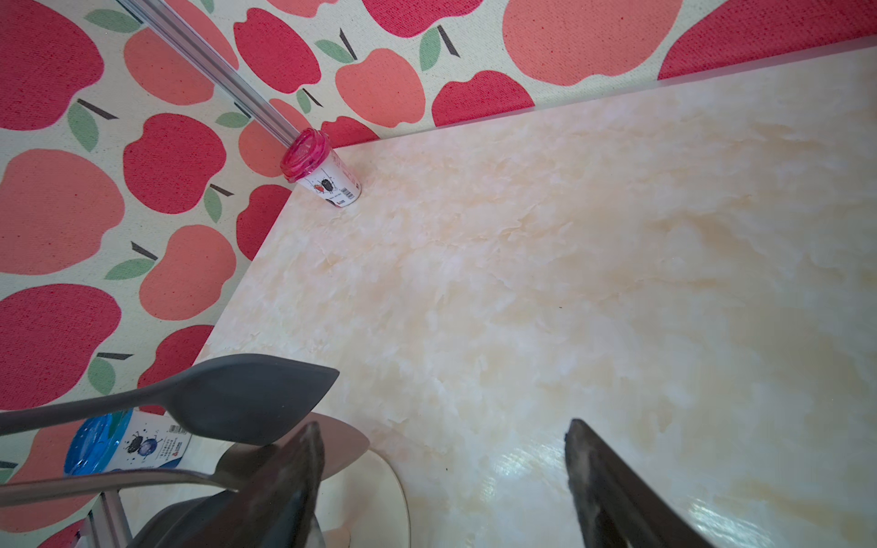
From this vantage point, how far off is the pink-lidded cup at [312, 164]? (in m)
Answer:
0.470 m.
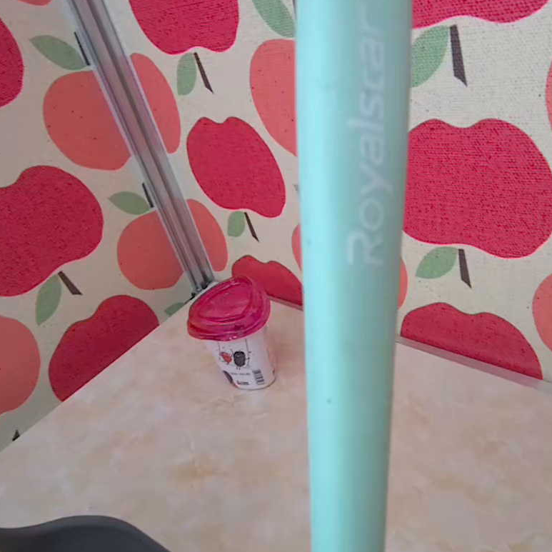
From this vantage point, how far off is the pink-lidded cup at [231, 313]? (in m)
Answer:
0.541 m.
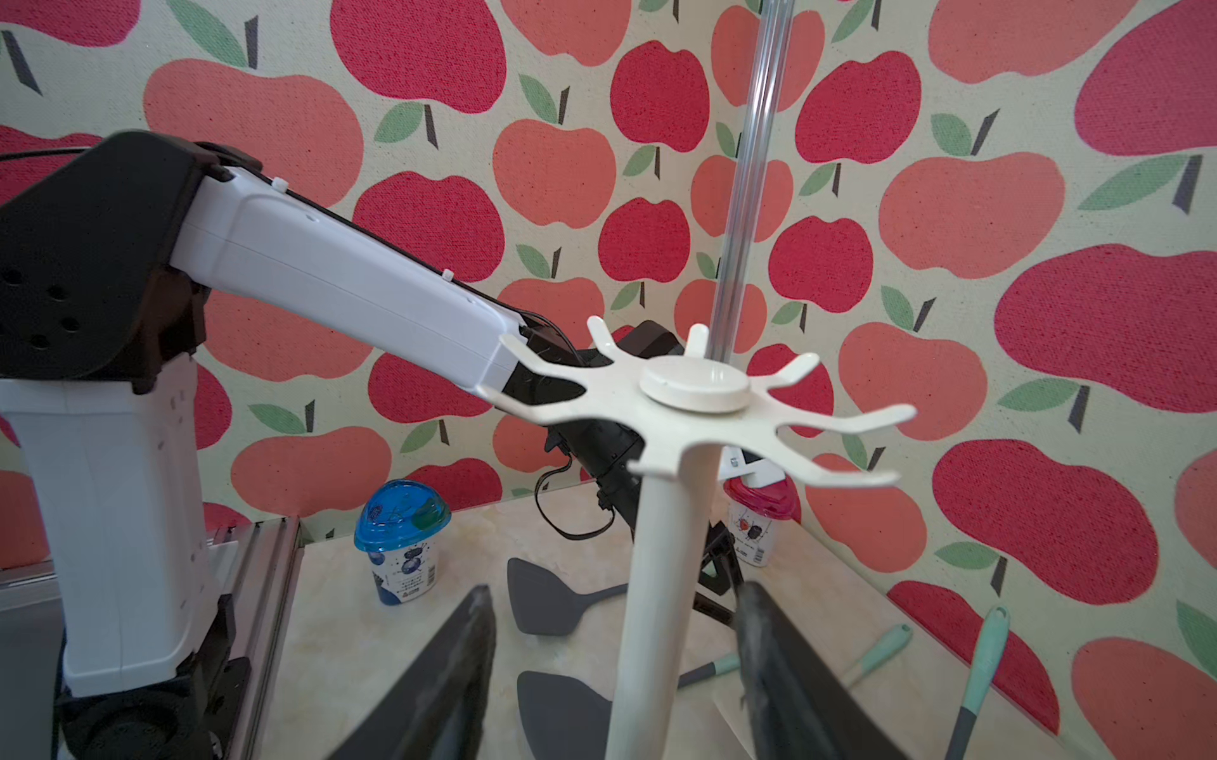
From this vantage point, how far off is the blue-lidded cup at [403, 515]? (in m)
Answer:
0.485 m.
